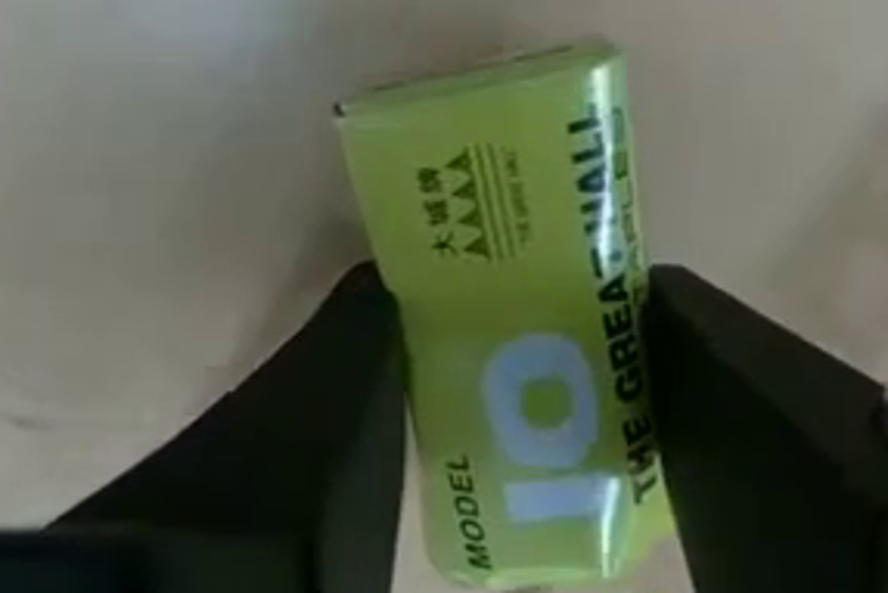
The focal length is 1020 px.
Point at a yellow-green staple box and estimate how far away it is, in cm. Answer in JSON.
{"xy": [485, 150], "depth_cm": 9.4}
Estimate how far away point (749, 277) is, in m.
0.12
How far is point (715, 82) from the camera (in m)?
0.12
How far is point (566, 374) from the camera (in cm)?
9.8
